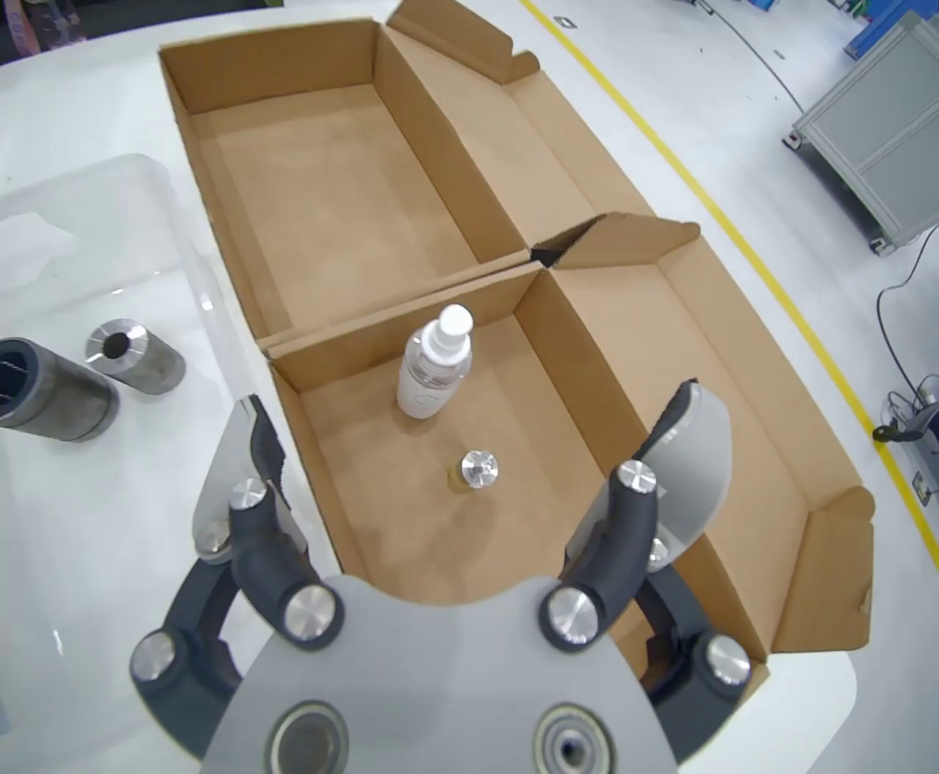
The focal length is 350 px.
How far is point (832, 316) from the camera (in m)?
1.516
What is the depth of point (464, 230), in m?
0.347
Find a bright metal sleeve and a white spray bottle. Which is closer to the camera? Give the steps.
Bright metal sleeve: pixel (136, 356), depth: about 21.6 cm
White spray bottle: pixel (433, 366), depth: about 19.0 cm
Depths: 19.0 < 21.6
Closer: white spray bottle
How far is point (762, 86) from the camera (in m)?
2.323
